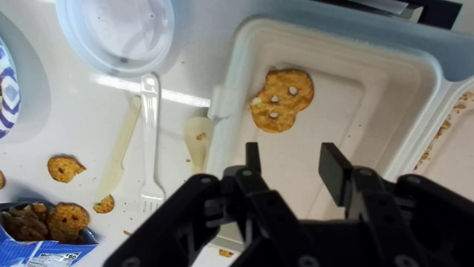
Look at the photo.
range to the cookie seen at (284, 102) (centimetres):
23.3
the cookie seen at (284, 102) real width (centimetres):
3.9
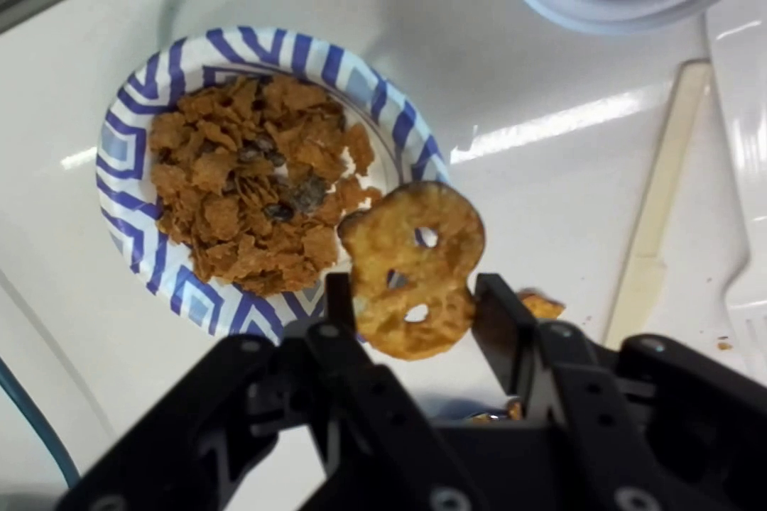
range to the bowl seen at (123, 143) (centimetres):
21.0
